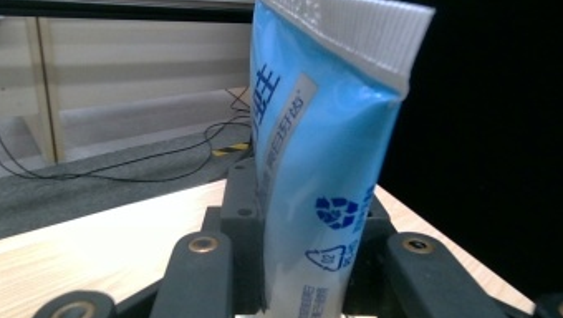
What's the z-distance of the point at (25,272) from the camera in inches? 13.5 inches
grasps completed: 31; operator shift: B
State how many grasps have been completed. 31 grasps have been completed.
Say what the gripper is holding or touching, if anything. The gripper is holding a blue and white squeeze tube.
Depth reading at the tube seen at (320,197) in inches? 2.6 inches
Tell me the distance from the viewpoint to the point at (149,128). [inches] 70.6 inches
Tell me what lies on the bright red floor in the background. The floor is gray rather than bright red, and dark cables lie on it.
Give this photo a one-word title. Gripped
